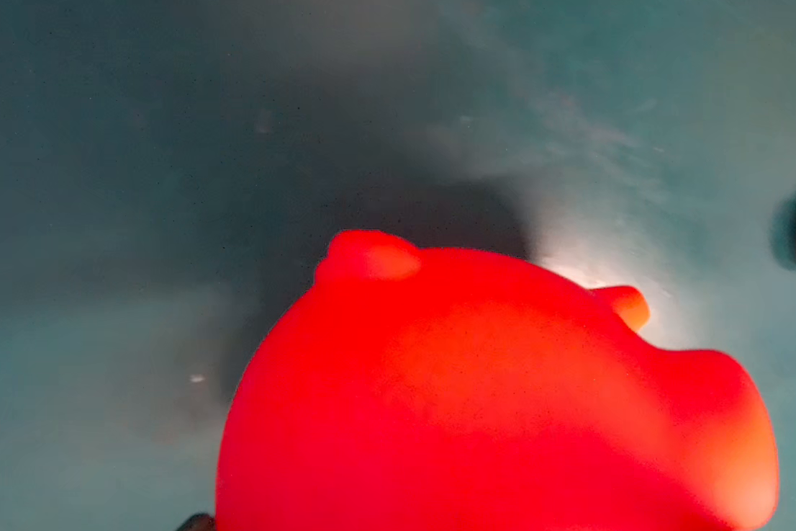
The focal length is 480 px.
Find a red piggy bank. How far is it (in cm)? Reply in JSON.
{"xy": [485, 469], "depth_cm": 7.8}
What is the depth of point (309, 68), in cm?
13.1
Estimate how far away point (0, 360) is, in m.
0.131
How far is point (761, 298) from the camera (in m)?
0.191
